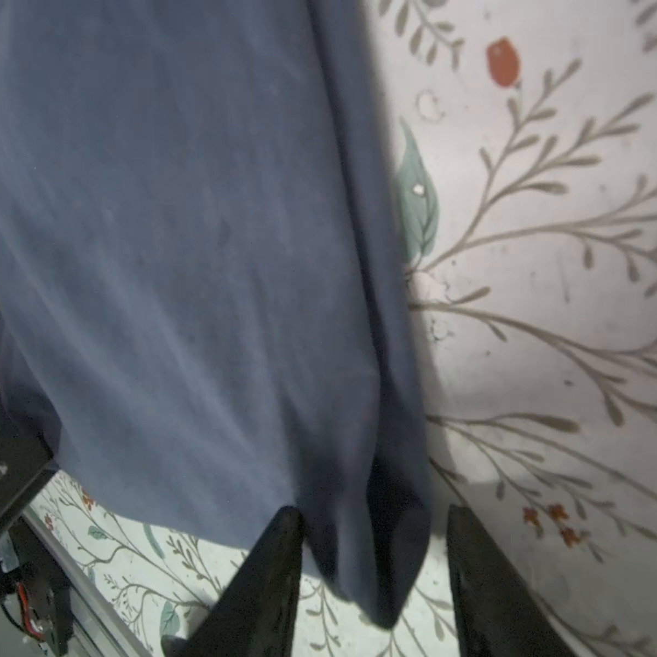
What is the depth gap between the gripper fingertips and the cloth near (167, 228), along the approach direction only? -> 4.3 cm
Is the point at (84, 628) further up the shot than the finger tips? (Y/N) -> N
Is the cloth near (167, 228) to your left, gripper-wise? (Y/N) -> Y
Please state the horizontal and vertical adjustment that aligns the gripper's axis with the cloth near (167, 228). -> left 5.8 cm, up 6.2 cm
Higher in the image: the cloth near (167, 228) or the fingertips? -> the cloth near (167, 228)
